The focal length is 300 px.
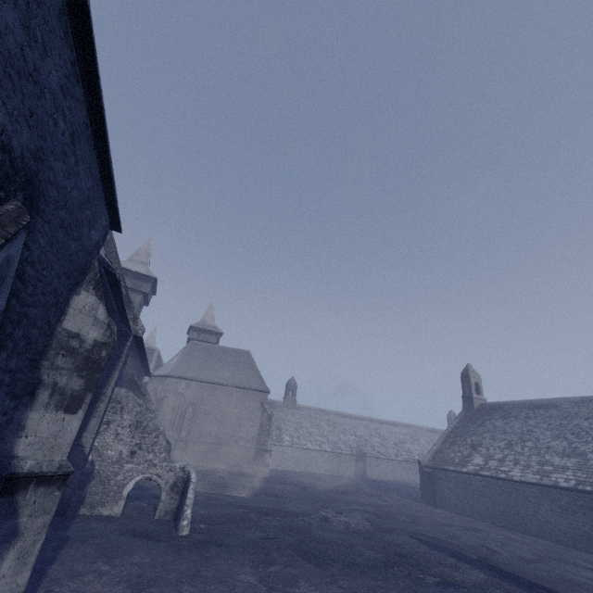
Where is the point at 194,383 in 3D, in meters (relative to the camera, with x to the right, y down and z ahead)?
(-10.07, 8.52, 29.16)

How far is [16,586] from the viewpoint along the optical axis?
4.89 meters

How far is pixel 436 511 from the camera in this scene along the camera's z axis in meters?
22.0

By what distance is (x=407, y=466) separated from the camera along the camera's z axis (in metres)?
45.9

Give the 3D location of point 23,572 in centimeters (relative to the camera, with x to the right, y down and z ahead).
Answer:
(-460, 464, 500)

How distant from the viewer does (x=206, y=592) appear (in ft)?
22.7

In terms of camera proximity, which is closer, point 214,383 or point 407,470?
point 214,383

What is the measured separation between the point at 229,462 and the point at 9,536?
81.7 ft

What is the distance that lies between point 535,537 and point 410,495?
13.7 metres

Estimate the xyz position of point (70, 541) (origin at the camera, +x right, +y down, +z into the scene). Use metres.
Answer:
(-6.62, 7.19, 8.70)

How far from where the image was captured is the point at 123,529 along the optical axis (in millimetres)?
10211

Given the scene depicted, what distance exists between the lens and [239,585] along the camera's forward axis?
24.5 ft

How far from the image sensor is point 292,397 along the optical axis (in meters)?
48.3

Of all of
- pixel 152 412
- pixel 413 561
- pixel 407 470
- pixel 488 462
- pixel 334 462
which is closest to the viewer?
pixel 413 561

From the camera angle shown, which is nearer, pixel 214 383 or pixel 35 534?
pixel 35 534

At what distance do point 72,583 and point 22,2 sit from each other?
33.4ft

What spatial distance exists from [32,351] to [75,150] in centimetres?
340

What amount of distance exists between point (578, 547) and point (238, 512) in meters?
18.6

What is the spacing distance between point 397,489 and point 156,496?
28.1 meters

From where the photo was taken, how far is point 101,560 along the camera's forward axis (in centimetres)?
782

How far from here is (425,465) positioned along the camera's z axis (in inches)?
1035

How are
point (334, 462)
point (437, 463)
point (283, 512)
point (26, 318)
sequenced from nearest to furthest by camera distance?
1. point (26, 318)
2. point (283, 512)
3. point (437, 463)
4. point (334, 462)

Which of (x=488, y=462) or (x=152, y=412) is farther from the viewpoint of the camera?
(x=488, y=462)
